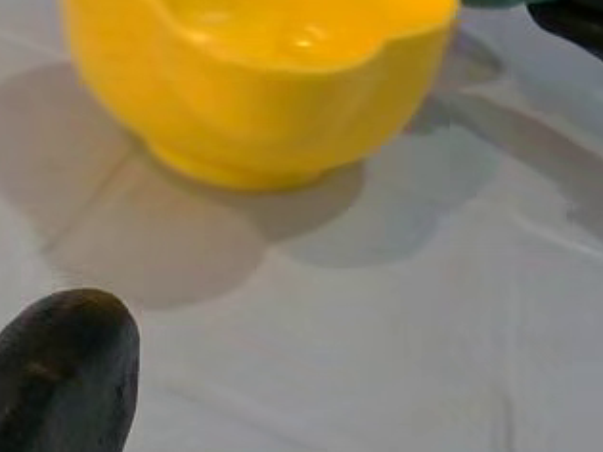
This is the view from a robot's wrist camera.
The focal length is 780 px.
> Is the distance from the camera to pixel column 111, row 426 smaller than the distance from the camera to the bowl at column 253, row 25? True or false?
true
> How far does pixel column 586, row 244 sit from pixel column 251, row 2 (cm)? Reply in plain English.
Around 13.8 centimeters.
> How much farther from the viewer is pixel column 525, row 108 than pixel column 219, row 215 (cm)? Reply in plain English.
9.5 centimeters, approximately.
> Can you estimate how far the bowl at column 253, row 25 is from pixel column 525, row 108 (cm)? Reply in plain English.
Just about 11.4 centimeters.
> i need the depth for pixel column 251, row 2
(in cm) Reply in plain English.
Estimated at 27.3 centimeters.
> How do pixel column 586, row 244 and pixel column 270, row 393 compare, which is closer to the camera? Reply in plain English.
It's pixel column 270, row 393.
> I'd like the distance from the camera to pixel column 408, row 213. (in cm) Reply in plain English.
Depth: 23.4 centimeters.
